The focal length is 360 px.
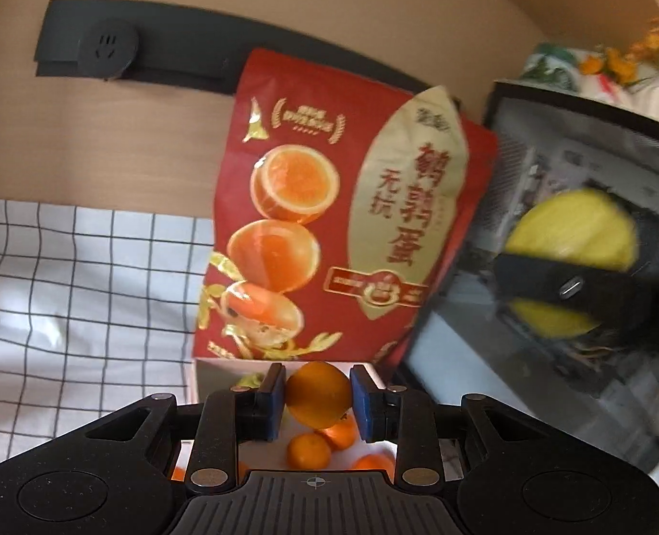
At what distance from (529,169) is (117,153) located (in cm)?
45.2

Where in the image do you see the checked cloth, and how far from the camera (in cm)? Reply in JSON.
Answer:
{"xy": [73, 282], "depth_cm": 32.3}

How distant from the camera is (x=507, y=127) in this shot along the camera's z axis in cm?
35.9

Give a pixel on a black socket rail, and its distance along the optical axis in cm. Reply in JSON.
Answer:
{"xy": [146, 46], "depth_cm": 26.4}

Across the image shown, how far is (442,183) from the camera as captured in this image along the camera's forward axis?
348 millimetres

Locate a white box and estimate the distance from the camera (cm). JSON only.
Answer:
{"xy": [212, 373], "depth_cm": 32.4}

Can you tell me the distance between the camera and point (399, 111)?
31.7cm

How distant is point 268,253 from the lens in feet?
1.092

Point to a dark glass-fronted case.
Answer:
(577, 171)

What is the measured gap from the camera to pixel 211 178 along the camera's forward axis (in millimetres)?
371

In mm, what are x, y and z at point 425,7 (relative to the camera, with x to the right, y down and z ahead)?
(120, -320, 345)

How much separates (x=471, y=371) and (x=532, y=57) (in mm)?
394

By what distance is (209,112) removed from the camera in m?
0.337

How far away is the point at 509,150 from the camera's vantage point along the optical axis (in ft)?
1.212

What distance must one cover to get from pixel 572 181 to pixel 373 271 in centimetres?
22.6

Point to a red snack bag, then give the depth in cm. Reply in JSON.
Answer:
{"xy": [337, 199], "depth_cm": 32.3}

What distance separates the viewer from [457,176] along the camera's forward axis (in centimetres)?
35.0

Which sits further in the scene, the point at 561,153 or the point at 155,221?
the point at 155,221

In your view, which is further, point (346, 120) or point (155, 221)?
point (155, 221)

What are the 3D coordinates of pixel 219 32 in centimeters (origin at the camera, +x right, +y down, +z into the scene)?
(-10.4, -23.3, 28.6)

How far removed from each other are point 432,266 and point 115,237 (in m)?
0.351

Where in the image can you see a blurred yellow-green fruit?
(573, 231)

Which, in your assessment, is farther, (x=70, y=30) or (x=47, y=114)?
(x=47, y=114)
